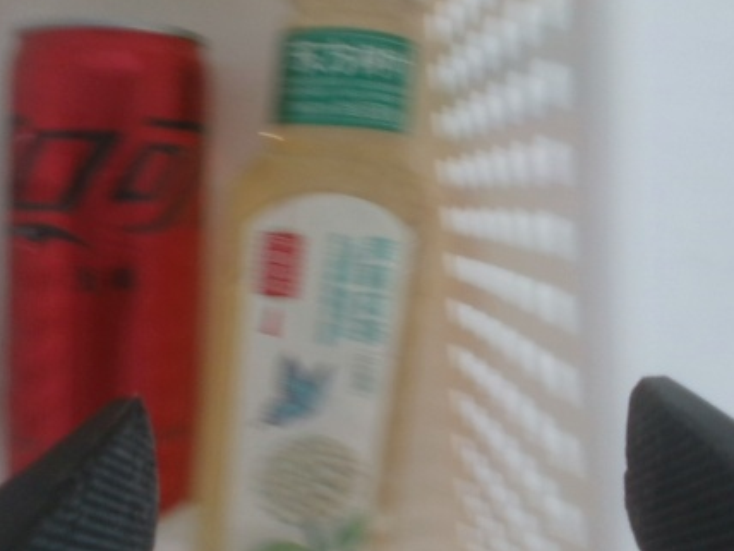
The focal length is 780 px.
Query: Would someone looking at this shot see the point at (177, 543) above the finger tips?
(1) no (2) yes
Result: 1
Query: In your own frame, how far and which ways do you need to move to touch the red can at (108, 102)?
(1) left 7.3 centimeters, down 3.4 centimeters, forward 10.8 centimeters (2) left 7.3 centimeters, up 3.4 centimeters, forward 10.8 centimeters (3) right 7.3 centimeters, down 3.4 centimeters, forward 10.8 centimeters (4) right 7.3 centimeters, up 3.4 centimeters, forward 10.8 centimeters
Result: 2
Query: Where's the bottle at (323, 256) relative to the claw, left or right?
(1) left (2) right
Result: 1
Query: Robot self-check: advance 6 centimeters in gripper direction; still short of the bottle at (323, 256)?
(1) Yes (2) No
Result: 1
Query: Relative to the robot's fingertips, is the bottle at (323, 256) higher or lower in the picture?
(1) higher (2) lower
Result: 1
